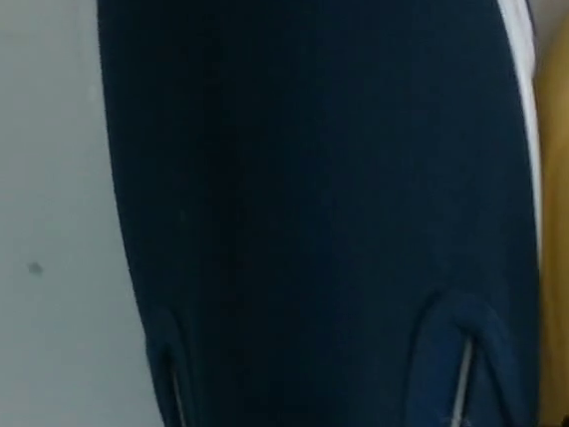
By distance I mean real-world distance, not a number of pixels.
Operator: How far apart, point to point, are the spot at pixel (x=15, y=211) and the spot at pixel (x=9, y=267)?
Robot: approx. 0.6 inches
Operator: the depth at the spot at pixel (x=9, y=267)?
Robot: approx. 8.7 inches
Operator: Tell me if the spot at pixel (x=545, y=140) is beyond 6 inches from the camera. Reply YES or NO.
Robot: YES
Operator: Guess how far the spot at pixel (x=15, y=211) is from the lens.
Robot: approx. 8.7 inches
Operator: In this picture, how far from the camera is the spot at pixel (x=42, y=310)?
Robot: approx. 8.7 inches
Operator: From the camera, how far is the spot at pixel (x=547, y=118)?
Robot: approx. 8.6 inches
